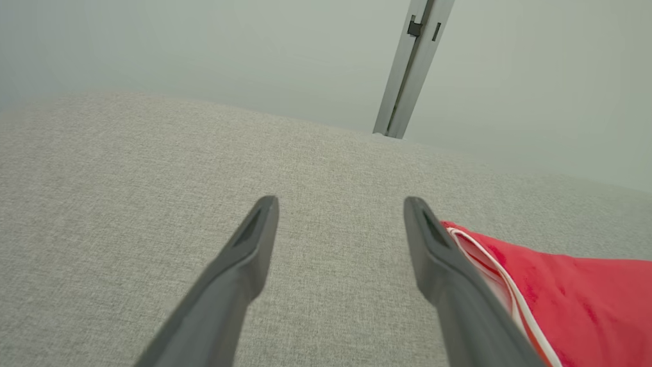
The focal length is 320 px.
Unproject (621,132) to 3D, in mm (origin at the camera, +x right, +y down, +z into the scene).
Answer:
(736, -128, 740)

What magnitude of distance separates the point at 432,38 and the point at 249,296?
0.68m

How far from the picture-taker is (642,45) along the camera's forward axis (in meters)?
0.63

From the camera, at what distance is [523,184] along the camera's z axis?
1.269 feet

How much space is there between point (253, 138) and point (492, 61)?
1.856ft

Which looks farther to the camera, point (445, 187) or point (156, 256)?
point (445, 187)

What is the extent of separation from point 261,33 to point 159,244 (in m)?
0.53

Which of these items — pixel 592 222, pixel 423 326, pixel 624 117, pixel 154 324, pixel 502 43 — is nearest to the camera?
pixel 154 324

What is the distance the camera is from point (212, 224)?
0.764 feet

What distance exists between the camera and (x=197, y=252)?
0.21 m

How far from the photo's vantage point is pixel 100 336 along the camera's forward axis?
0.16m

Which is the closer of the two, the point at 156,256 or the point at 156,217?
the point at 156,256

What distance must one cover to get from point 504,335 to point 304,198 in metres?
0.22

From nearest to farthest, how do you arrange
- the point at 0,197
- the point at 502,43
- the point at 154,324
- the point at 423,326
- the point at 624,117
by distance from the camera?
the point at 154,324, the point at 423,326, the point at 0,197, the point at 502,43, the point at 624,117

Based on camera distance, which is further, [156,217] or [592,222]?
[592,222]

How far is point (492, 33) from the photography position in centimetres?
62.0

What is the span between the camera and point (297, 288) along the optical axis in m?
0.20

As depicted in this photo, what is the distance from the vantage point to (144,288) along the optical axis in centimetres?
18.6

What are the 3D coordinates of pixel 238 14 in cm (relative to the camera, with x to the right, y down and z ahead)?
(-16.9, -32.7, 60.7)

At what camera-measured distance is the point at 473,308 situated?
2.62 inches

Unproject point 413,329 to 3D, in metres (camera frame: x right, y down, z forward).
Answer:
(0.056, 0.093, 0.195)

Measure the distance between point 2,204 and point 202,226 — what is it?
144 mm

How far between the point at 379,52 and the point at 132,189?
21.63 inches
